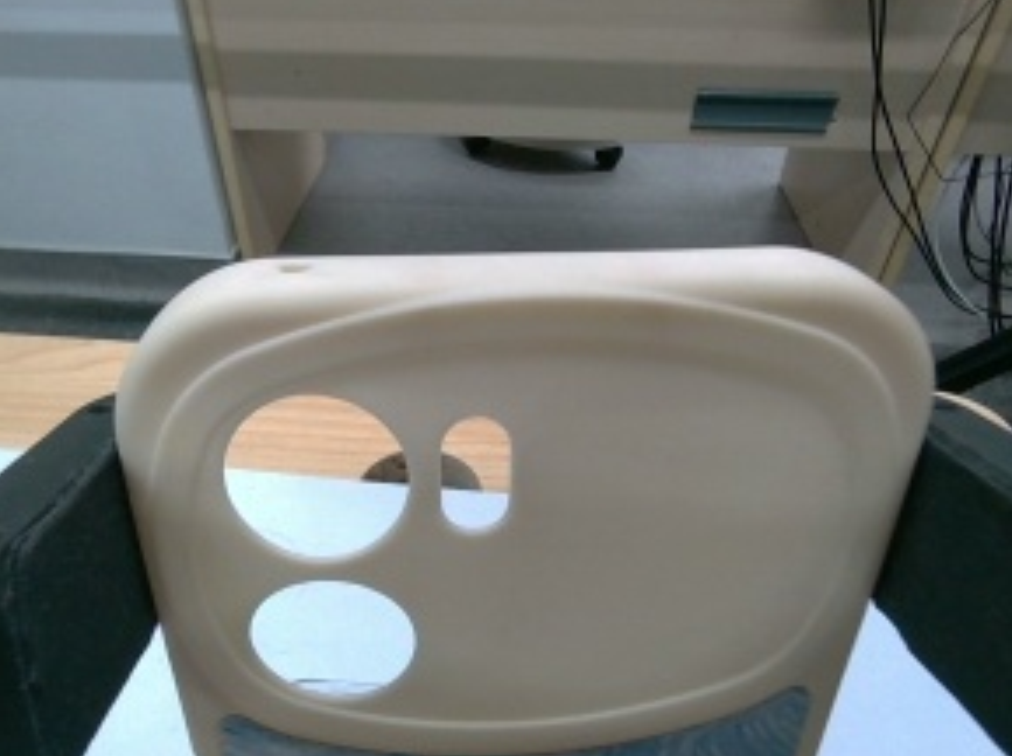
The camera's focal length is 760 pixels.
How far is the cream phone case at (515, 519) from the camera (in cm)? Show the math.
Real size ≈ 8.3 cm
Opposite edges: (134, 519), (894, 519)
Size in the image = 894 − 134 = 760 px
Distance = focal length × real size / size in the image = 760 × 8.3 / 760 = 8.3 cm
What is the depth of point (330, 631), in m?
0.23
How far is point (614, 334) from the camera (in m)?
0.07
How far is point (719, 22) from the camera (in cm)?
111.8
